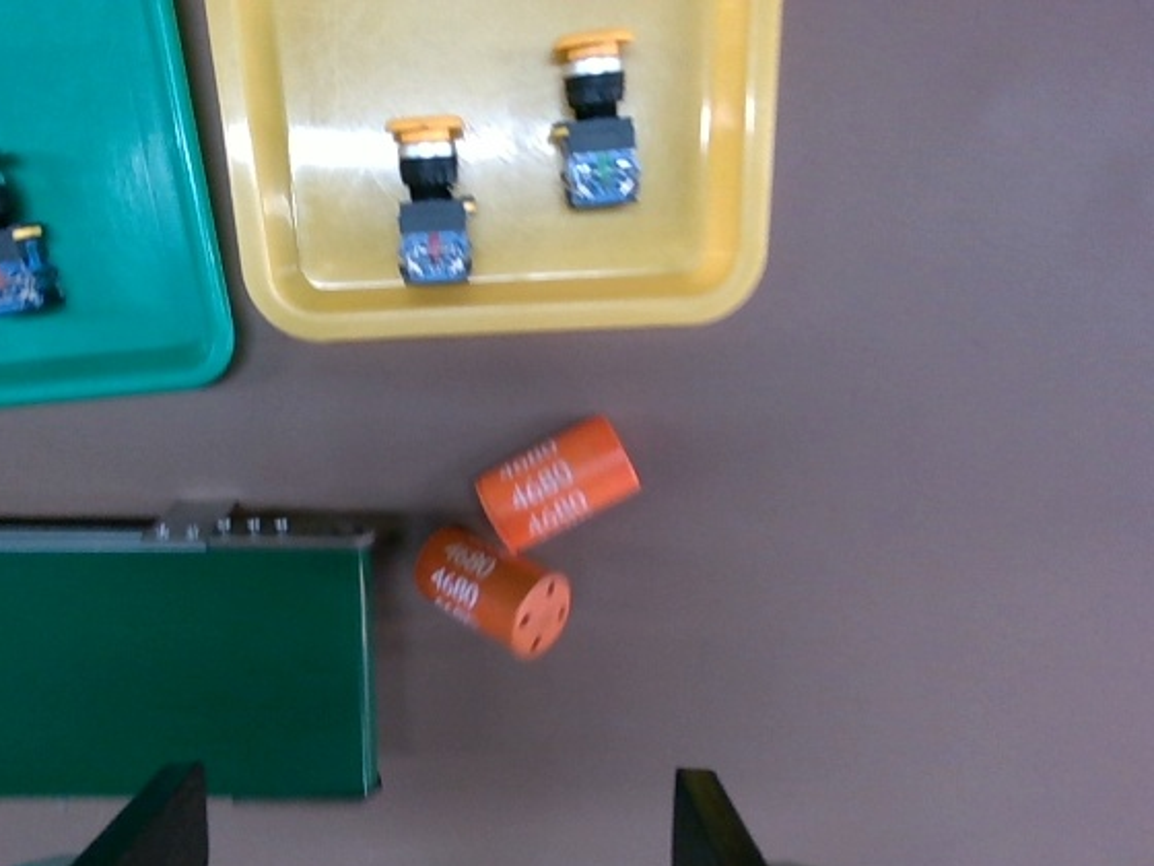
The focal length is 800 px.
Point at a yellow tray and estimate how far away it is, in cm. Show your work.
Position in the image: (314, 73)
Edge pixels: (229, 170), (769, 170)
Size in pixels = 769 - 229 = 540 px
Actual size ≈ 26.6 cm
Depth = focal length · actual size / size in pixels = 800 · 26.6 / 540 = 39.4 cm
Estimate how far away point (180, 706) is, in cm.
42.3
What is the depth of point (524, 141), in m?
0.410
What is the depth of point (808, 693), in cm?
52.0
